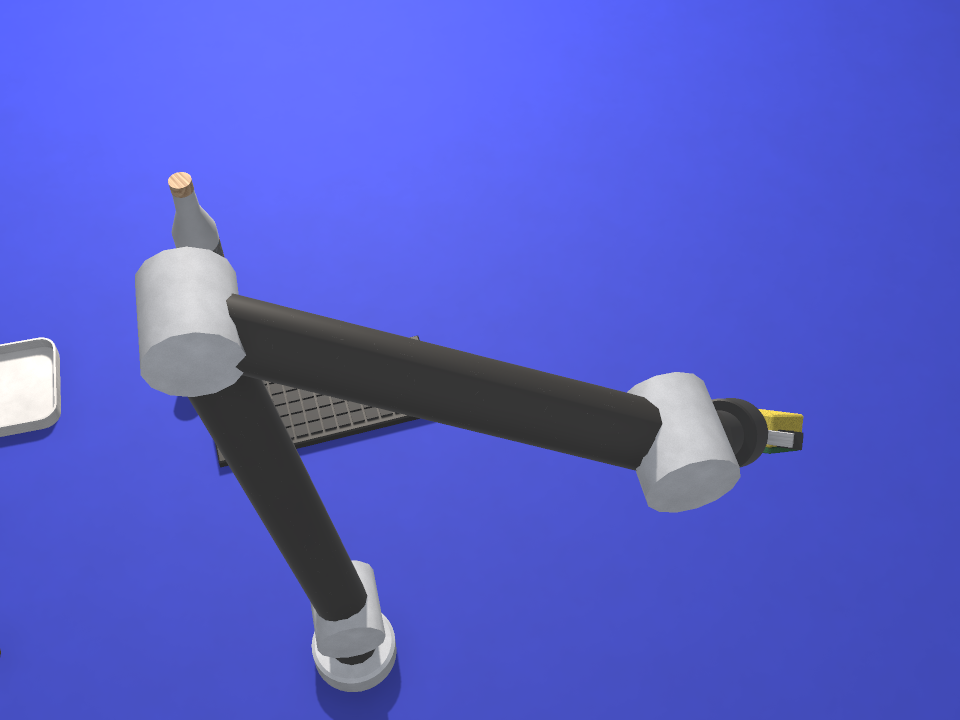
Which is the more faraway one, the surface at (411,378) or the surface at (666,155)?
surface at (666,155)
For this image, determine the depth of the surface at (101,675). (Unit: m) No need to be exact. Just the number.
1.3
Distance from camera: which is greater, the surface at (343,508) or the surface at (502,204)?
surface at (502,204)
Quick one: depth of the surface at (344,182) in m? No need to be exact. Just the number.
1.8
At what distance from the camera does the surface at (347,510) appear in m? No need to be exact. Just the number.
1.5
